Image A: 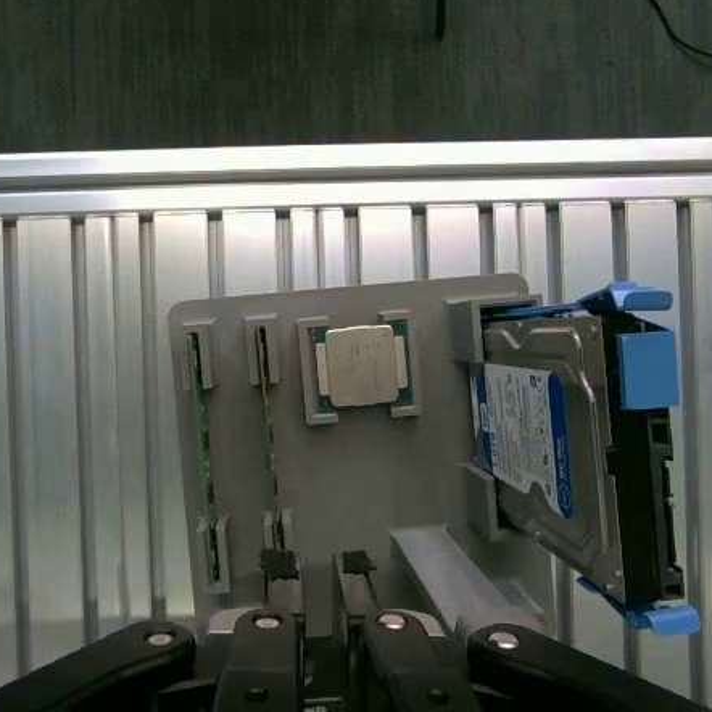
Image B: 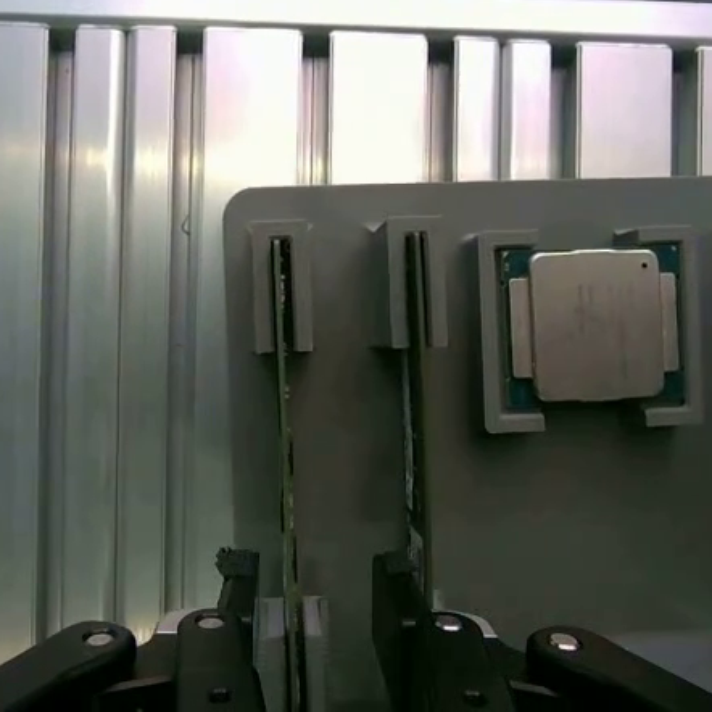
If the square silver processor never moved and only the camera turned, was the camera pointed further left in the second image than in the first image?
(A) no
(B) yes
(B)
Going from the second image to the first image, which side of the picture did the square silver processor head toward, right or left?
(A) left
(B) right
(A)
